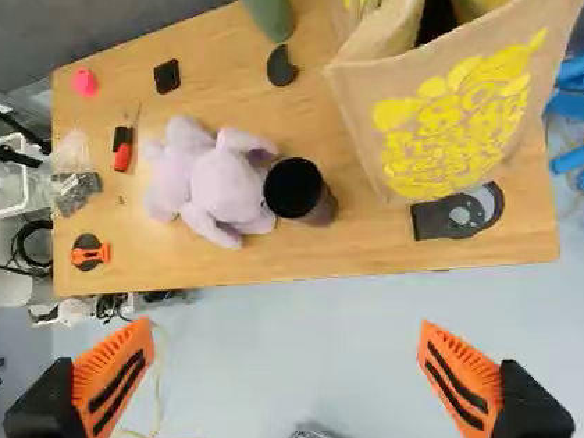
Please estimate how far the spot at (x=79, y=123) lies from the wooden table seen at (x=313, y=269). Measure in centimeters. 72.9 cm.
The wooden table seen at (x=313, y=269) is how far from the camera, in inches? 24.7 in.
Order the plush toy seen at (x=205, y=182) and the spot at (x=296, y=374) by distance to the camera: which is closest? The plush toy seen at (x=205, y=182).
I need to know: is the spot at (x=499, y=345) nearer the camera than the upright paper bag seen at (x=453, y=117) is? No.
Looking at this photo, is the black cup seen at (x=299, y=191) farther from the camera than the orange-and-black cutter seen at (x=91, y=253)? No.
